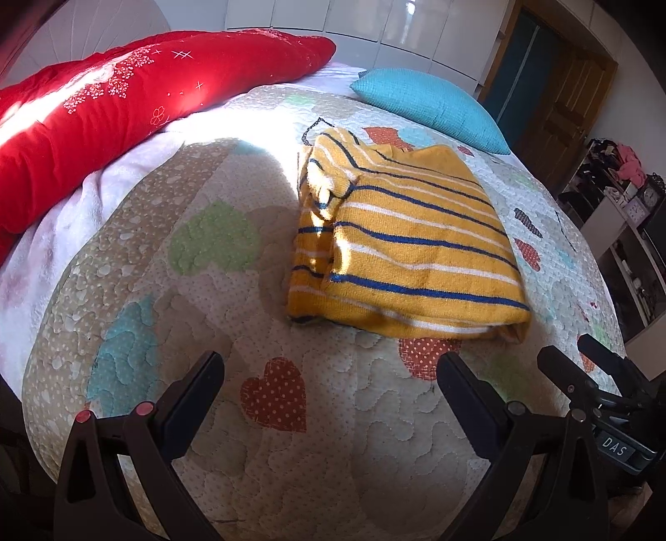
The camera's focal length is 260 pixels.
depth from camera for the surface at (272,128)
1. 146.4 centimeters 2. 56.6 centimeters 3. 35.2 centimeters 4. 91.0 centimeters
3. 35.2 centimeters
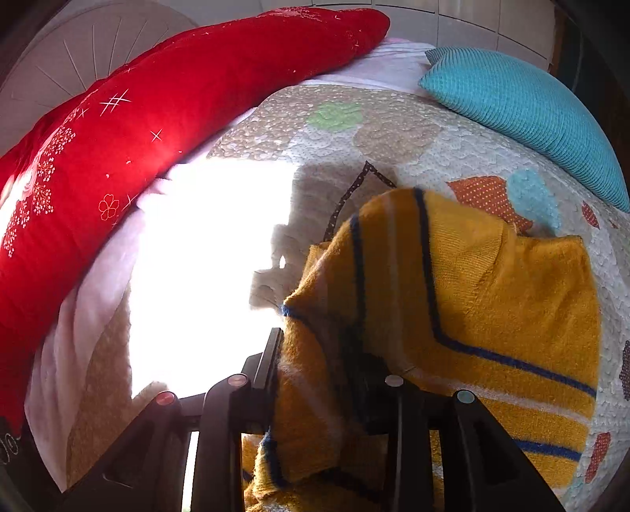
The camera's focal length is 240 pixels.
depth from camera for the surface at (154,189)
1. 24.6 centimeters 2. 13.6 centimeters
1. 24.6 centimeters
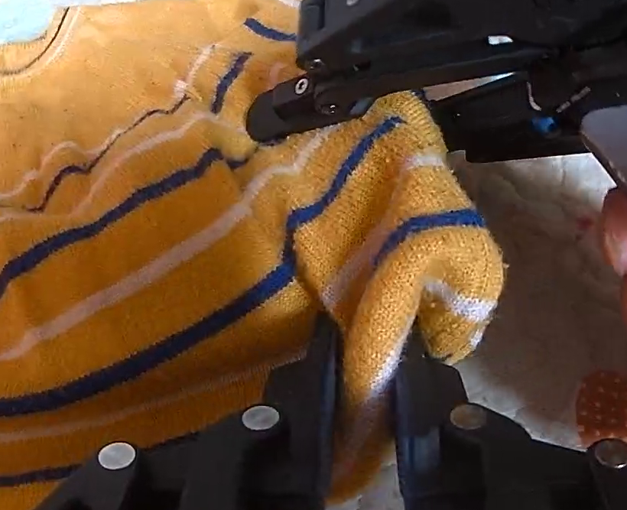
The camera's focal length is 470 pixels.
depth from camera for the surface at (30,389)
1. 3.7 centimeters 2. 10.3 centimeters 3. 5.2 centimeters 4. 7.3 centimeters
2. 10.3 centimeters
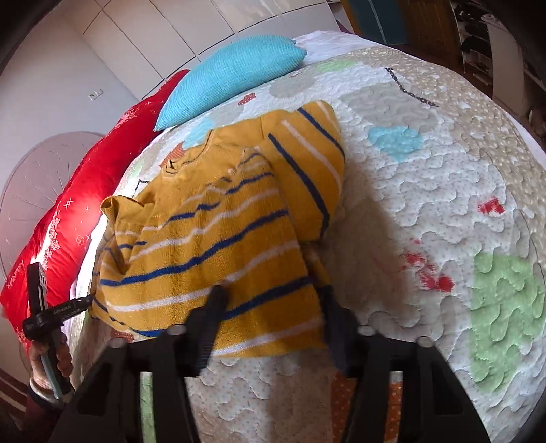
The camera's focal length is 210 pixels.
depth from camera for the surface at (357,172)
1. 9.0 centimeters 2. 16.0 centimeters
2. 16.0 centimeters
